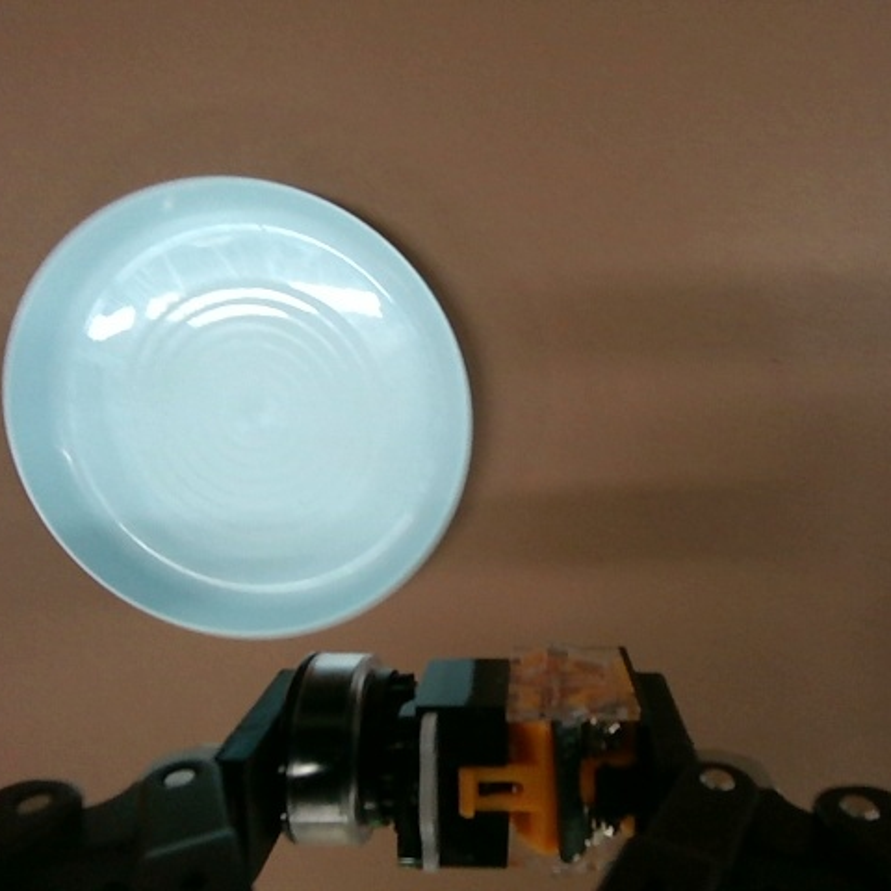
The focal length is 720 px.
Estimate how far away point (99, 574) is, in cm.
29.8
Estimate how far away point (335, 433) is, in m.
0.30
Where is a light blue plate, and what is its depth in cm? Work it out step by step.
Pixel: (238, 400)
Opposite edges: (4, 407), (470, 407)
Apparent size = 470 − 4 = 466 px
Real size ≈ 18.4 cm
Depth = focal length × real size / apparent size = 720 × 18.4 / 466 = 28.4 cm
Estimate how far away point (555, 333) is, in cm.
30.0
